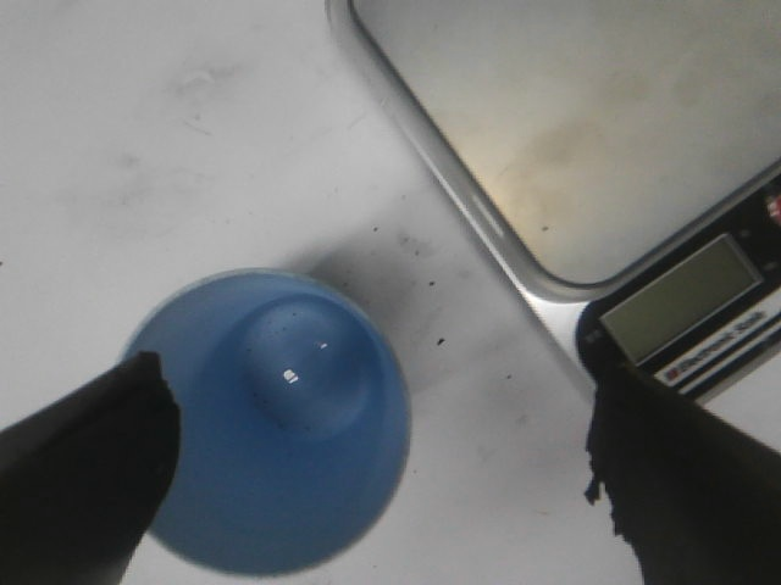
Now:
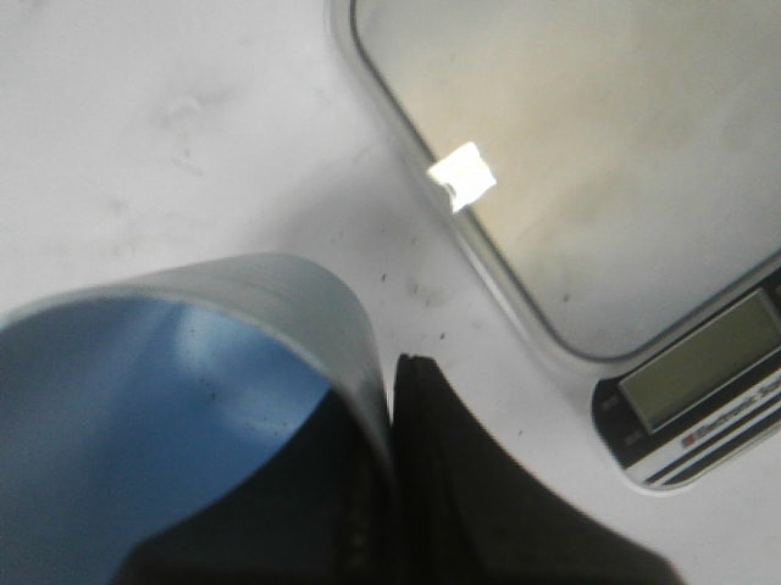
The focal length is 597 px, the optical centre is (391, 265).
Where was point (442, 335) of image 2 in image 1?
[431, 283]
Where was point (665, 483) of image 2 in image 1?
hidden
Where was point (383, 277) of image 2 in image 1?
[379, 229]
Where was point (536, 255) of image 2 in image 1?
[517, 189]
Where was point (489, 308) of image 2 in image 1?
[477, 260]
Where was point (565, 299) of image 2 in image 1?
[544, 229]
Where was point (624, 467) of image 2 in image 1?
hidden
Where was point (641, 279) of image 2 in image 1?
[612, 214]
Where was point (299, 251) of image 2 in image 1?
[303, 203]
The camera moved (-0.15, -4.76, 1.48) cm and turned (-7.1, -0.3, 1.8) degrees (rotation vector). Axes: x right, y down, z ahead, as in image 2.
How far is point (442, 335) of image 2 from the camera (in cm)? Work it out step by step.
Same point in image 1: (431, 283)
Lens distortion: small
With the camera's turn undone = (431, 283) rotated by (7.1, 0.3, -1.8) degrees = (434, 208)
Shift in y = 208 - 335 = -127 px
Pixels from centre = 208 - 265 = -57 px
Depth = (focal length * move down - pixels from centre * move ahead) / shift = (597 * (-4.76) - (-57) * 1.48) / (-127) = (-2841.72 - (-84.36)) / (-127) = -2757.36 / (-127) = 21.7 cm
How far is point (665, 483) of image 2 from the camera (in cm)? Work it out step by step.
Same point in image 1: hidden, so can't triangulate
Estimated depth: about 20.1 cm
